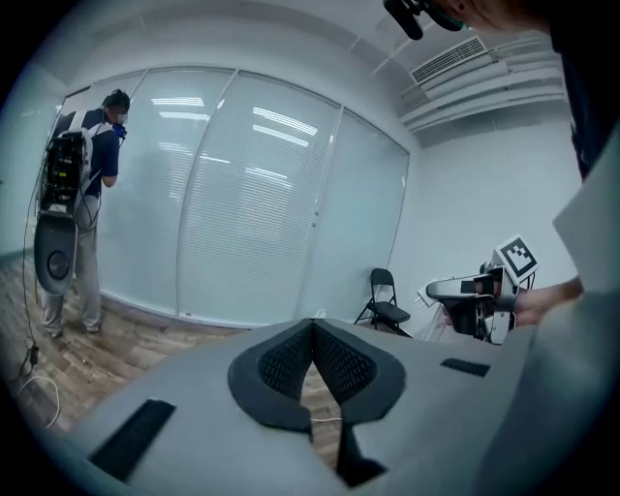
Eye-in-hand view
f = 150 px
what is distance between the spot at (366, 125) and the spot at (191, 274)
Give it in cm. 235 centimeters
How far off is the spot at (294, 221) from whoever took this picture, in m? 1.26 meters
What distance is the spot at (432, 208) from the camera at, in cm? 149 centimeters
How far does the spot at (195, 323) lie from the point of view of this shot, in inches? 41 inches
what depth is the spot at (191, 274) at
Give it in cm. 103 centimeters
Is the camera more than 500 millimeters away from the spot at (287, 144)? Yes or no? Yes
